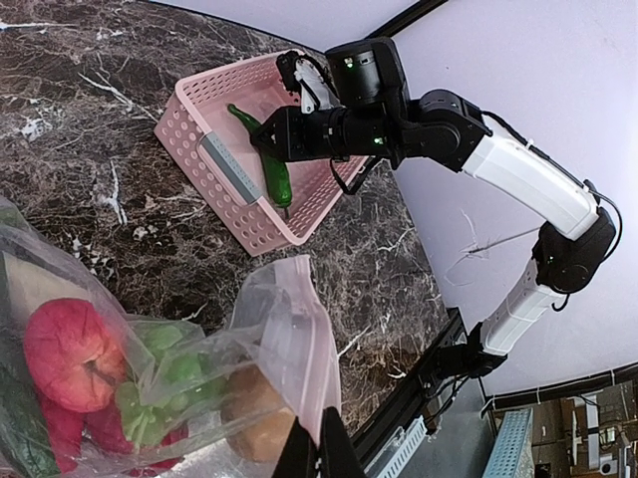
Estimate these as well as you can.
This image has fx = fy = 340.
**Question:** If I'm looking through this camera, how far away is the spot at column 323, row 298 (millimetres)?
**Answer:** Around 464 millimetres.

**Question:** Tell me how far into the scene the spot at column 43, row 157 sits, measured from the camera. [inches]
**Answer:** The camera is 9.8 inches from the spot at column 43, row 157.

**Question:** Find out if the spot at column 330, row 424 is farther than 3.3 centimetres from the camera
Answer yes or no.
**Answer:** yes

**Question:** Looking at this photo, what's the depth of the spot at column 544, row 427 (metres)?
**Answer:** Roughly 3.303 metres.

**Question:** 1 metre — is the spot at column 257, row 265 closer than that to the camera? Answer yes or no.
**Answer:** yes

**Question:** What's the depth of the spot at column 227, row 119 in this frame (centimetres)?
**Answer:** Depth: 44.1 centimetres.

